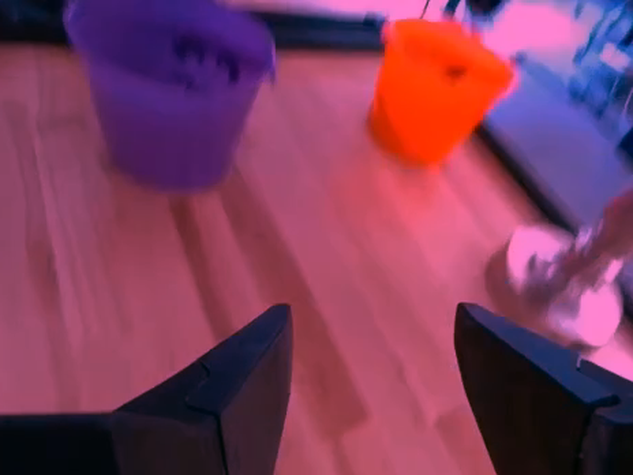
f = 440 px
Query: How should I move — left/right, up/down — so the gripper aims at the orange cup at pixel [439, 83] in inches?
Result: right 3.4; up 2.0
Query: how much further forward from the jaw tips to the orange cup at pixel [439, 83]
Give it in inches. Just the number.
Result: 14.3
